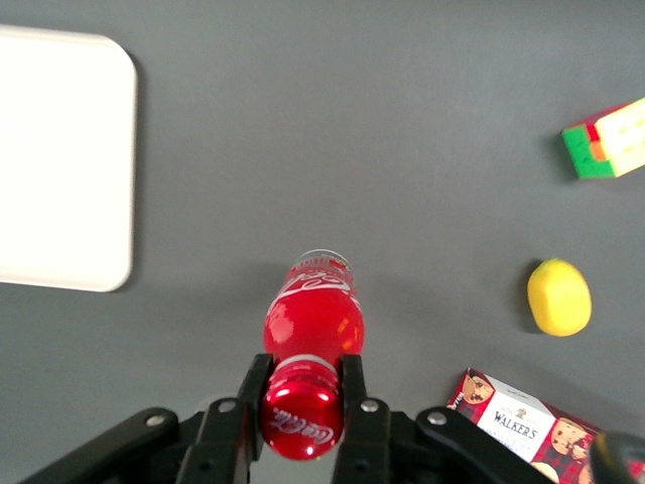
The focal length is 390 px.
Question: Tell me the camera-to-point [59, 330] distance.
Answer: From the viewpoint of this photo, point [59, 330] is 44.6cm away.

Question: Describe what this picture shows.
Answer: A black gripper holds a red-capped Coca-Cola bottle over a grey surface, with a white tray, a colourful puzzle cube, a yellow lemon-like object and a Walkers box around it.

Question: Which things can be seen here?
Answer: There is a Coca-Cola bottle, a white tray, a puzzle cube, a yellow lemon-like object, a Walkers box and a black gripper.

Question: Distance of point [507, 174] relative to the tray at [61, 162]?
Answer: The real-world distance between the tray at [61, 162] and point [507, 174] is approximately 48.4cm.

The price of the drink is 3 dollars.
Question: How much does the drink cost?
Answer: The drink costs 3 dollars.

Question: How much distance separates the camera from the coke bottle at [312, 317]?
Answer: The camera sees the coke bottle at [312, 317] at a depth of 17.9cm.

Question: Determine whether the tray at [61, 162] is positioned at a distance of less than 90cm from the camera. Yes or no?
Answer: yes

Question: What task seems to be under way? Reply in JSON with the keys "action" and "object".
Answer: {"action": "grasping", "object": "bottle"}

